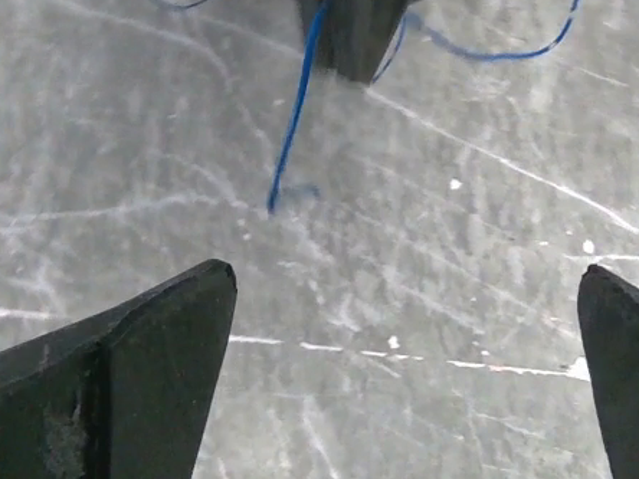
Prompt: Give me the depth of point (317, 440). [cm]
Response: 43.5 centimetres

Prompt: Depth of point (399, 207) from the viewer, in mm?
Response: 409 millimetres

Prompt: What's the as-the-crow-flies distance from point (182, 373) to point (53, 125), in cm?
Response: 39.2 centimetres

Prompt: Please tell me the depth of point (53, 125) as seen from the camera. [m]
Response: 0.469 metres

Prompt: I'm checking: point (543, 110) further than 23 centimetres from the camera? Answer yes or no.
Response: yes

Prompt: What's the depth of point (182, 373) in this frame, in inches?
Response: 5.0 inches

